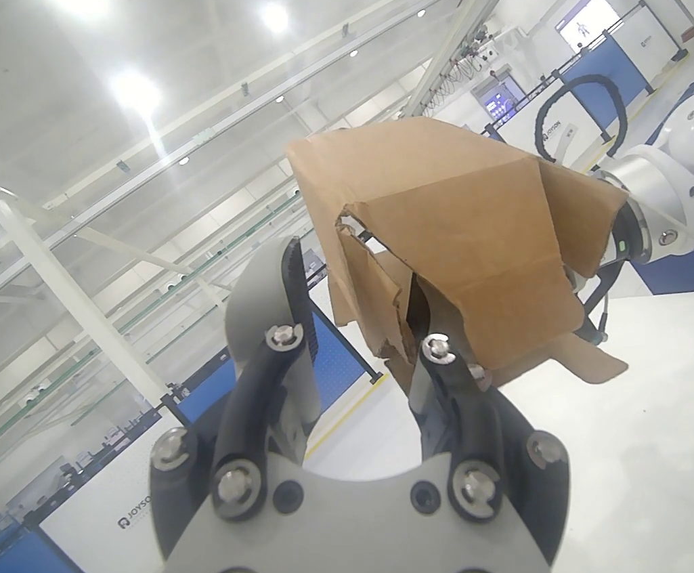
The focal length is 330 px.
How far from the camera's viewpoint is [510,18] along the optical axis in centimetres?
564.6

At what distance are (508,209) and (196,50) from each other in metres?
5.28

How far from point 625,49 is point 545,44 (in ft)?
6.29

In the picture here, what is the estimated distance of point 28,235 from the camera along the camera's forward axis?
10.701 ft

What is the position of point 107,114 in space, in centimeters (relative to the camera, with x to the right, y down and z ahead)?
(-307.2, -220.1, 402.9)

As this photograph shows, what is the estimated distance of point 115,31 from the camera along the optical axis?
3.32 metres

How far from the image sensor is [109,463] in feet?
8.87

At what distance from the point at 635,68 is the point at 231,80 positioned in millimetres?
5710

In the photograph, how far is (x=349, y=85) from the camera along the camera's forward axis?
19.506 feet

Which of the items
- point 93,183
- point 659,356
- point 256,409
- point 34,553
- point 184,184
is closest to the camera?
point 256,409

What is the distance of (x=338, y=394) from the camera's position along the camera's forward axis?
10.570ft

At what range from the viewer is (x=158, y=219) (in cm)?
557.4

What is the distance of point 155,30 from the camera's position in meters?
3.53

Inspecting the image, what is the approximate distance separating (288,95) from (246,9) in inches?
59.84

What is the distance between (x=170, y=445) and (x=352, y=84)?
23.113 feet

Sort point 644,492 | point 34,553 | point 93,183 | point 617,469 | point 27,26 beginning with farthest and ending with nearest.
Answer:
point 93,183, point 27,26, point 34,553, point 617,469, point 644,492

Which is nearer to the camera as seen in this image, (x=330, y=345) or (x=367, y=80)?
(x=330, y=345)

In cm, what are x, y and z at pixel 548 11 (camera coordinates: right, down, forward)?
(353.2, -484.5, 506.2)

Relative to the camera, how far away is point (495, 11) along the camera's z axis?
228.02 inches

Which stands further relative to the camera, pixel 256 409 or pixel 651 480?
pixel 651 480

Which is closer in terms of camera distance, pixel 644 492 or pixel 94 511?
pixel 644 492

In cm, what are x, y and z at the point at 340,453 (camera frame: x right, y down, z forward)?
(-5.2, 129.8, 255.4)

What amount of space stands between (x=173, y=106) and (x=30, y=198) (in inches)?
89.54
